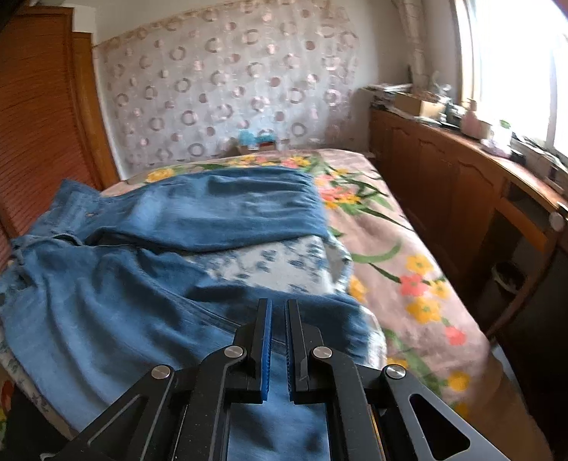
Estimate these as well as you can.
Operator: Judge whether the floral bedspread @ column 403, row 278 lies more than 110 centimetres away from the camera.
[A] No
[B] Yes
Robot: [A] No
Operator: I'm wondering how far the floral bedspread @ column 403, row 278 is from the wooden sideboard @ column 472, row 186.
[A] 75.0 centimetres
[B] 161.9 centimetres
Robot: [A] 75.0 centimetres
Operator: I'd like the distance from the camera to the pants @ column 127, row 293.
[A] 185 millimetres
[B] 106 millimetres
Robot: [A] 185 millimetres
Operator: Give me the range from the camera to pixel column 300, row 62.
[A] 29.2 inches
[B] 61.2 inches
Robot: [B] 61.2 inches
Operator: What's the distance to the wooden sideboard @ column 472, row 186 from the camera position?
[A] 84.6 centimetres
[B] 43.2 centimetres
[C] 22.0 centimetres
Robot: [A] 84.6 centimetres
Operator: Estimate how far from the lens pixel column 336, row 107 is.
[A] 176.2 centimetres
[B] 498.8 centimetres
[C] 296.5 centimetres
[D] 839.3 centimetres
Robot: [A] 176.2 centimetres
